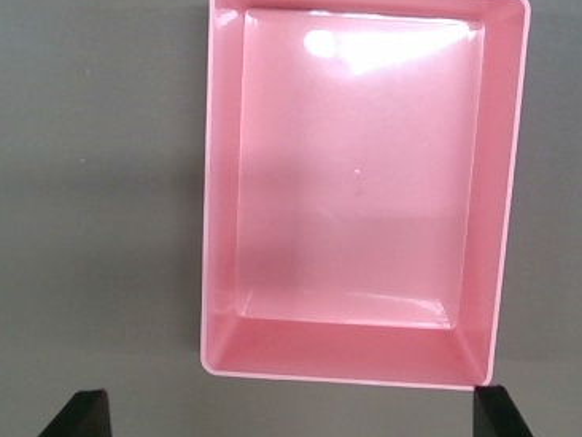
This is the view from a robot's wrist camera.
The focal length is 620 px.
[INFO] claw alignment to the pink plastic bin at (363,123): right by 4 cm / up by 6 cm
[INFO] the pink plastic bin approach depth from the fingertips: 42 cm
